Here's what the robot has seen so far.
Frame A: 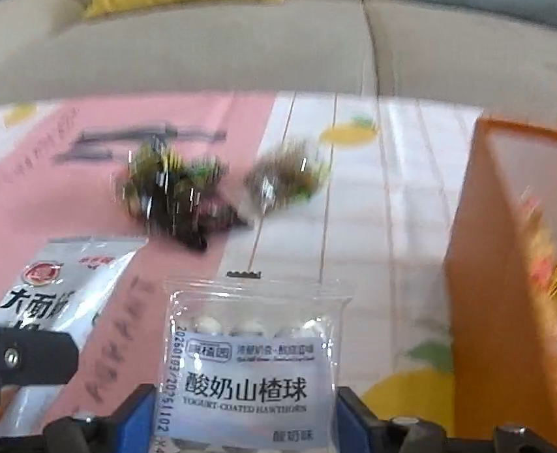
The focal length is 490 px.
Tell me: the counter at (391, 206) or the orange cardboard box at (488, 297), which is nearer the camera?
orange cardboard box

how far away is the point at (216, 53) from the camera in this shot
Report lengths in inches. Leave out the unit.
27.8

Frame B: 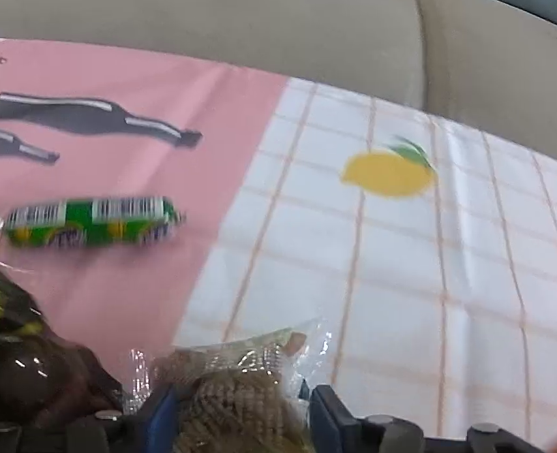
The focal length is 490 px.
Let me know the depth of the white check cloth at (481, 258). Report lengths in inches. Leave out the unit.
10.6

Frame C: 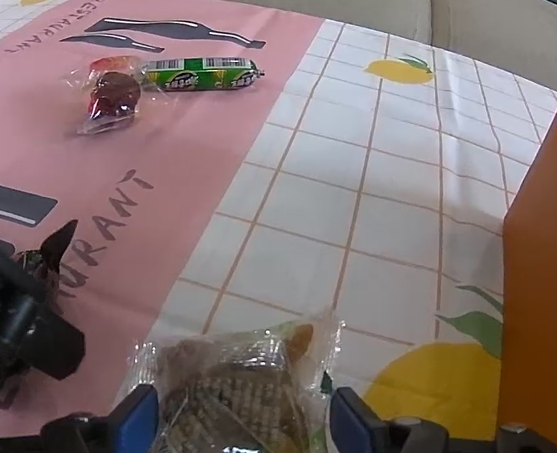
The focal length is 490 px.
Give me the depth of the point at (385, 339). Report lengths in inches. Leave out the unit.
8.1

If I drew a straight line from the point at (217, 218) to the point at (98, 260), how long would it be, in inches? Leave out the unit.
2.5

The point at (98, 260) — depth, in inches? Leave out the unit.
8.5

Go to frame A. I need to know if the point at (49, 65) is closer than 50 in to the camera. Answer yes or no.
yes

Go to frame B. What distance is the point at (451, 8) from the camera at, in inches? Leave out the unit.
25.6

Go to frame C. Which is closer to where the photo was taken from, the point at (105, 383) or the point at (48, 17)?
point at (105, 383)

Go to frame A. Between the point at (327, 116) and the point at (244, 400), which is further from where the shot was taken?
point at (327, 116)

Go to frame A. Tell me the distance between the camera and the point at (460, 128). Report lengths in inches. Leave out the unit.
20.1

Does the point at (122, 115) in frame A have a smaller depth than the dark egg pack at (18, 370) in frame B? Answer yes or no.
no

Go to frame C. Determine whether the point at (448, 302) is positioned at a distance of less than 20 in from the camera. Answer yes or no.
yes

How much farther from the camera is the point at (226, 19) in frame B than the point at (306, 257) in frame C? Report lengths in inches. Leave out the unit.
9.2

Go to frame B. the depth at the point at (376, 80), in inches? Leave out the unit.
17.2

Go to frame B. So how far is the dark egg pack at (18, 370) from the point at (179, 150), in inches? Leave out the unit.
8.3

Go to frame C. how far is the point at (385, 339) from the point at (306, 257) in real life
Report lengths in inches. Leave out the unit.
2.2

